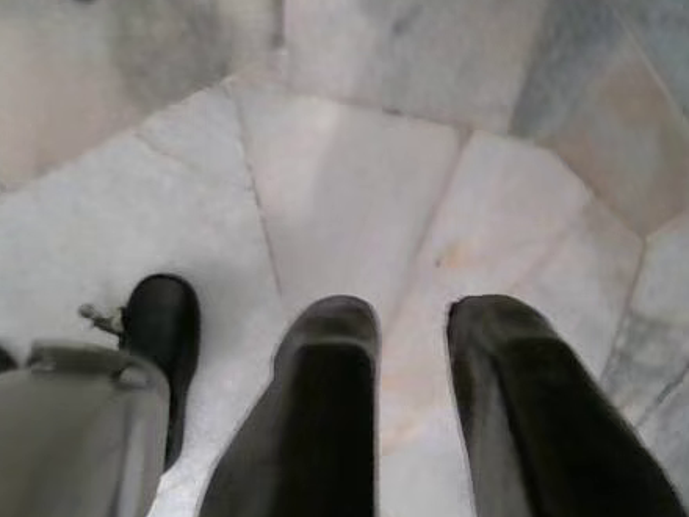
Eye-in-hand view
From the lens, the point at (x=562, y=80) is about 67.6cm away.
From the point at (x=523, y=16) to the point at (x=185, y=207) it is 40.3cm.
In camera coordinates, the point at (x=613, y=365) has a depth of 70.9cm.
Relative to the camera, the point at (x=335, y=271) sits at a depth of 66.4cm.
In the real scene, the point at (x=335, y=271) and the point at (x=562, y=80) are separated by 32.0cm, point to point.
